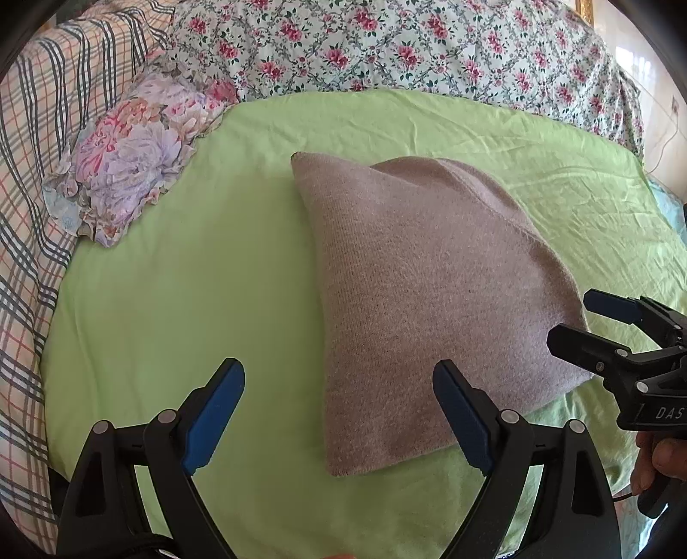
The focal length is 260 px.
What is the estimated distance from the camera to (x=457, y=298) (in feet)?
0.54

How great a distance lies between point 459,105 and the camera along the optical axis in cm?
41.6

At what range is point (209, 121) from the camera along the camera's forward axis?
1.469 feet

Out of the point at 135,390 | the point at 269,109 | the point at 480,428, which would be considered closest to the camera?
the point at 480,428

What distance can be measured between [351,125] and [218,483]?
1.723ft

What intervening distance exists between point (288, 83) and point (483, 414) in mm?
644

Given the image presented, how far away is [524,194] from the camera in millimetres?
329

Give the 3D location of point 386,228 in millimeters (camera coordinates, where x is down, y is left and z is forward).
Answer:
(-43, -36, 192)

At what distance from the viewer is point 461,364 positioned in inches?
5.86

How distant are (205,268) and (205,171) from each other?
22.6cm

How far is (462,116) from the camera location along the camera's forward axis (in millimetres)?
406

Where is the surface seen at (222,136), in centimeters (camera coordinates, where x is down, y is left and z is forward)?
(-30.2, 23.5, 43.0)

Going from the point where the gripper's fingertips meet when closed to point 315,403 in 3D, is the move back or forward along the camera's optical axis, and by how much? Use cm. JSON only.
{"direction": "forward", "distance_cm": 5.2}

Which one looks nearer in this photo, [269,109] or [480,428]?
[480,428]

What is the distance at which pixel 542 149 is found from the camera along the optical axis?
0.36 metres

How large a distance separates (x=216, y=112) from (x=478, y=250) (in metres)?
0.60

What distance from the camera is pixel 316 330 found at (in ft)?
0.72

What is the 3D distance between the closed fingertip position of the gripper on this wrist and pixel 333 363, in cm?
2.7

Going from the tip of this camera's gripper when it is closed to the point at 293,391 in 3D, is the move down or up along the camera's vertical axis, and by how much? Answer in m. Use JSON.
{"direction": "down", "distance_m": 0.046}

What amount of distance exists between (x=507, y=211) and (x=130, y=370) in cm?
42.4

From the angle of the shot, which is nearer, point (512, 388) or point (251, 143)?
point (512, 388)

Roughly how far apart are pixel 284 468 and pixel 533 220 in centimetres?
41.6

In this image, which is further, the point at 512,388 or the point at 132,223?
the point at 132,223

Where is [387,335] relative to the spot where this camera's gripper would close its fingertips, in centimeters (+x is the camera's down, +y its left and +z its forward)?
(-0.6, -2.9, 2.4)

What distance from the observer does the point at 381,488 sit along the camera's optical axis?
14.0cm

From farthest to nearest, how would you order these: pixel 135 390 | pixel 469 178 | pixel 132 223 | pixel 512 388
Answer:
pixel 132 223 > pixel 469 178 > pixel 135 390 > pixel 512 388

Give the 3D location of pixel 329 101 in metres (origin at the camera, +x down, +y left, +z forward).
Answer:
(-0.376, 0.020, 0.441)
